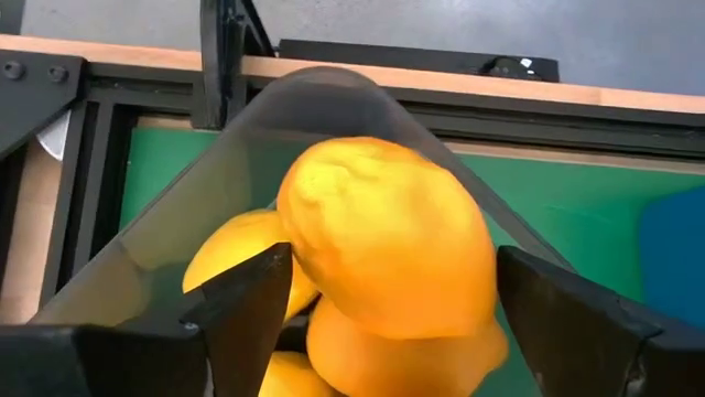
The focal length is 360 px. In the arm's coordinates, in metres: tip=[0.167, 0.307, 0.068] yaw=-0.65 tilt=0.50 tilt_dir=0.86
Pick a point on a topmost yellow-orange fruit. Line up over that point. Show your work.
Topmost yellow-orange fruit: pixel (384, 238)
Where the gripper would land: (388, 264)
Gap right in the picture ≈ -0.002 m
Gap up in the picture ≈ 0.007 m
Picture right, in the arm's axes = (cos(yaw), sin(yaw)) = (cos(-0.65), sin(-0.65)) = (0.796, -0.605)
Picture up, in the arm's axes = (-sin(yaw), cos(yaw)) = (0.605, 0.796)
Move = gap right × picture right + gap up × picture up = -0.002 × (0.796, -0.605) + 0.007 × (0.605, 0.796) = (0.003, 0.007) m
Goal = tip + move = (0.167, 0.307) + (0.003, 0.007) = (0.170, 0.314) m
Distance to move = √(0.003² + 0.007²) = 0.008 m
Already lined up (within 0.02 m)? 0.008 < 0.02, so yes
